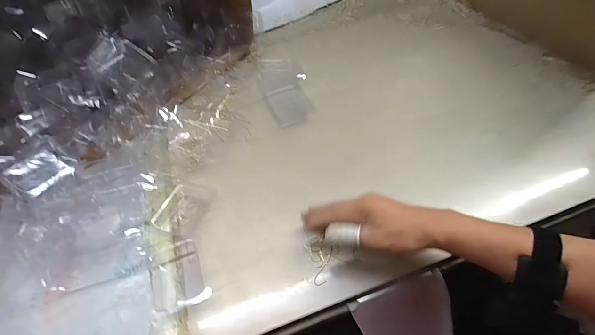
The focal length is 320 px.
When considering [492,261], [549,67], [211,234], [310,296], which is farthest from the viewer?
[549,67]

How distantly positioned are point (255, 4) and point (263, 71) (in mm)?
269

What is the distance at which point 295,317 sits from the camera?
14.41 inches

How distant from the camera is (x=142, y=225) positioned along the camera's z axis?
45.8 cm

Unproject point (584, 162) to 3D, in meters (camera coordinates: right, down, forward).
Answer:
(0.426, -0.008, 0.469)

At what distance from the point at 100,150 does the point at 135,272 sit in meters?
0.23

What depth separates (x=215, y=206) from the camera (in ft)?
1.54

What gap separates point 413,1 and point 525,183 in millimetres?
560

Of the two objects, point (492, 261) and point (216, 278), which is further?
point (216, 278)

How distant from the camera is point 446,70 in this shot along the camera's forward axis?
0.62 metres

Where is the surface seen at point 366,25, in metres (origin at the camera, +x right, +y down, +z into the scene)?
(0.165, -0.341, 0.757)

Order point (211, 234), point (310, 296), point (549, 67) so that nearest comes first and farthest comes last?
point (310, 296)
point (211, 234)
point (549, 67)

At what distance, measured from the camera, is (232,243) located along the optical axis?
428mm

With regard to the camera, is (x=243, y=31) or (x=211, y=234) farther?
(x=243, y=31)

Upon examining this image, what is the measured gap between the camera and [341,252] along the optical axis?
1.306ft

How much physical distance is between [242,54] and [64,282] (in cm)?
53.8

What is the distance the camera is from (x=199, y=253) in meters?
0.42

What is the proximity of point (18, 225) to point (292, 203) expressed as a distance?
395 mm

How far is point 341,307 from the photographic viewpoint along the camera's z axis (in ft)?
1.22

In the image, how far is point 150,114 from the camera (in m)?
0.59

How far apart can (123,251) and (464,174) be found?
52.9 cm

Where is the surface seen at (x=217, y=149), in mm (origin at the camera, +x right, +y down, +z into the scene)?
(-137, -31, 542)
